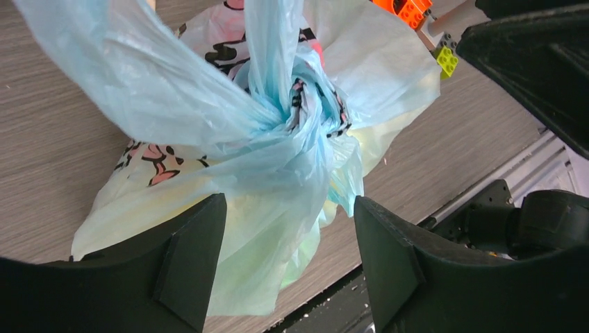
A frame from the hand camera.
(1) What distance separates pixel x=535, y=31 from the camera?
Solution: 12.5 centimetres
(2) how far pixel x=535, y=31 from pixel x=301, y=302
Solution: 29.9 centimetres
(3) Pixel x=567, y=209 or pixel x=574, y=137: which one is farther away from the camera?
Solution: pixel x=567, y=209
(4) Of pixel x=301, y=302 and pixel x=224, y=198, which sits deeper in the scene?
Solution: pixel x=301, y=302
(5) Quick check: how far is pixel x=314, y=185 from pixel x=440, y=124?
Solution: 34.6 centimetres
(6) What's the distance from my viewpoint to pixel x=440, y=124?
Solution: 43.3 centimetres
(7) Find the depth of pixel x=314, y=185.
Solution: 16.0 centimetres
(8) What is the Euclidean distance between pixel x=574, y=137 and pixel x=224, y=198?
Solution: 16.4 centimetres
